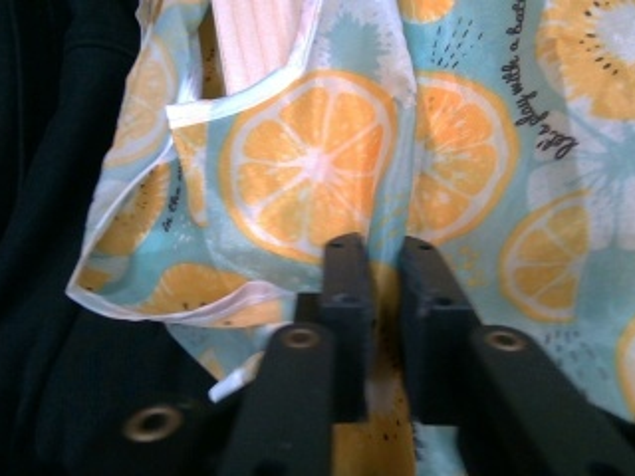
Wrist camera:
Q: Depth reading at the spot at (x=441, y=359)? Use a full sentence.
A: Along the camera's viewing axis, the spot at (x=441, y=359) is 7.4 centimeters out.
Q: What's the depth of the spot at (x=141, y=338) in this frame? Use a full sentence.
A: Along the camera's viewing axis, the spot at (x=141, y=338) is 17.8 centimeters out.
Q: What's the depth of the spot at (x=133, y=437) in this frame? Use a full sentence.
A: The spot at (x=133, y=437) sits 5.4 centimeters from the camera.
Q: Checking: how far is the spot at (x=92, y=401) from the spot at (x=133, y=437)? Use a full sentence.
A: In the real scene, the spot at (x=92, y=401) and the spot at (x=133, y=437) are separated by 14.0 centimeters, point to point.
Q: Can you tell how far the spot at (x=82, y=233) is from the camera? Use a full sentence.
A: Measured from the camera, the spot at (x=82, y=233) is 18.1 centimeters away.
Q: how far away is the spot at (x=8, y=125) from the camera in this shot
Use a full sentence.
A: Along the camera's viewing axis, the spot at (x=8, y=125) is 17.3 centimeters out.
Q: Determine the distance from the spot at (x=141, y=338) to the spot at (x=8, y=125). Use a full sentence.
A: Measured in 3D, the distance from the spot at (x=141, y=338) to the spot at (x=8, y=125) is 9.9 centimeters.
